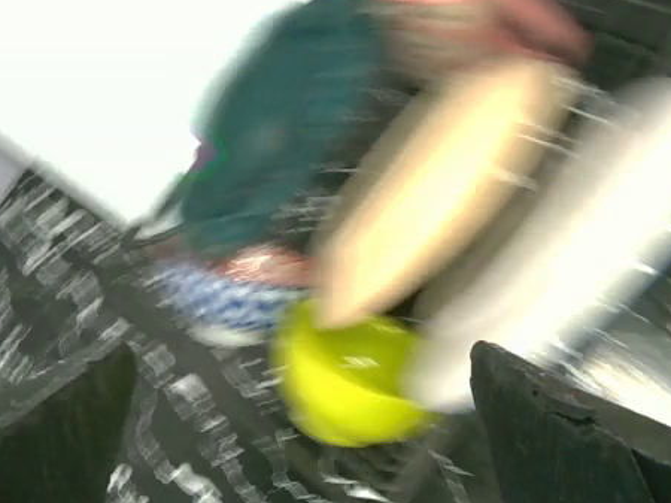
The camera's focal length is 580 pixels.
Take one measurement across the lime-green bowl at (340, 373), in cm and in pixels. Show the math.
True size ≈ 7.7 cm
Edge pixels: (282, 384), (407, 359)
Apparent size = √((407 − 282)² + (384 − 359)²) = 127 px
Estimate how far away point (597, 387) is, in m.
0.381
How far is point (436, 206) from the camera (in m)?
0.266
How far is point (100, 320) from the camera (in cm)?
54.7
